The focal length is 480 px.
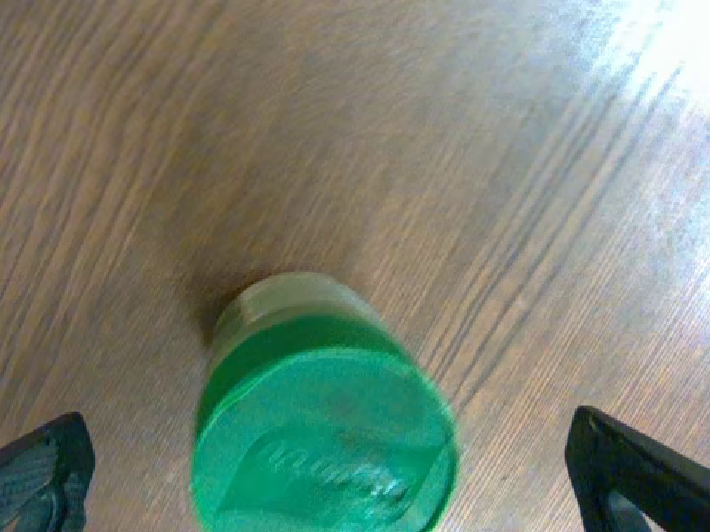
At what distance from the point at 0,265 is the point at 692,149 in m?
0.285

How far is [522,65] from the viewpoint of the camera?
0.193 meters

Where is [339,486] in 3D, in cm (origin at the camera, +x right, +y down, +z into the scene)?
(-0.4, 5.2, 11.3)

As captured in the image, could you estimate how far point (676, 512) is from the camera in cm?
6.7

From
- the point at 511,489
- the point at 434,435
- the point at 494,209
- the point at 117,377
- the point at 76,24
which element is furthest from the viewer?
the point at 511,489

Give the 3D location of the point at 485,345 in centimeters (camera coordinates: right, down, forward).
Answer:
(5.7, 3.5, 21.3)

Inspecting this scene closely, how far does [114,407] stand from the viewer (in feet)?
0.601

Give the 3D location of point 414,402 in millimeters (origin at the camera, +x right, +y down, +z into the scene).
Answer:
(14, 32, 114)

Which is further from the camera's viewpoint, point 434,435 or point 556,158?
point 556,158

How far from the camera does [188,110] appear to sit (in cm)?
16.9

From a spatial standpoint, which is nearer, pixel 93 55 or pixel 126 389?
pixel 93 55

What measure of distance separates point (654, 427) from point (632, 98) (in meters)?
0.158

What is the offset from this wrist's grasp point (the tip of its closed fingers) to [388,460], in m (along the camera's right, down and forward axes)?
(0.013, 0.012, 0.020)

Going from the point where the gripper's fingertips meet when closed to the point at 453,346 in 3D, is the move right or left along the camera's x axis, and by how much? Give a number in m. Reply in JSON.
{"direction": "right", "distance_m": 0.048}

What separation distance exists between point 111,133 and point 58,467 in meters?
0.122

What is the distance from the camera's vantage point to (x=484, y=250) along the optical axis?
20.4 cm

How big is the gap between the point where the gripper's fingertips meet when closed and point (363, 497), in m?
0.030

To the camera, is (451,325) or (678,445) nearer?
(451,325)

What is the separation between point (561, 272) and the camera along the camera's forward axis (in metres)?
0.214

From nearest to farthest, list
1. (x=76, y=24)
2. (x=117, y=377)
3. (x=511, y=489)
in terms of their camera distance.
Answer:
(x=76, y=24) < (x=117, y=377) < (x=511, y=489)

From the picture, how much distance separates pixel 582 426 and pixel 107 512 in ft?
0.619

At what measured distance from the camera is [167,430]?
0.189 m

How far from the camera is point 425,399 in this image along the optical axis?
0.114 m

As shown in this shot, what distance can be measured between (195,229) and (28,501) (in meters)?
0.115

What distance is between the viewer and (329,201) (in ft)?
0.611

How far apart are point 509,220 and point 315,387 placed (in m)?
0.129

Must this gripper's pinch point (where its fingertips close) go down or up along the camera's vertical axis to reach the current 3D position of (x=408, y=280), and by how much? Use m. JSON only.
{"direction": "up", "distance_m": 0.028}
